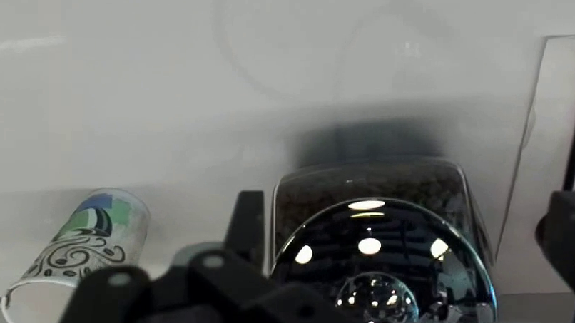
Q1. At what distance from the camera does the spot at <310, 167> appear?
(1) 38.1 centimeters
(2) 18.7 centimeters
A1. (1)

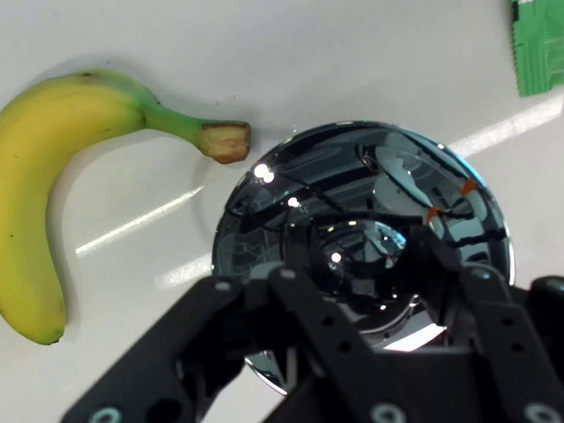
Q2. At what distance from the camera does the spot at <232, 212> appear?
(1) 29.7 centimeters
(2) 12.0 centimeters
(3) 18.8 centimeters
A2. (3)

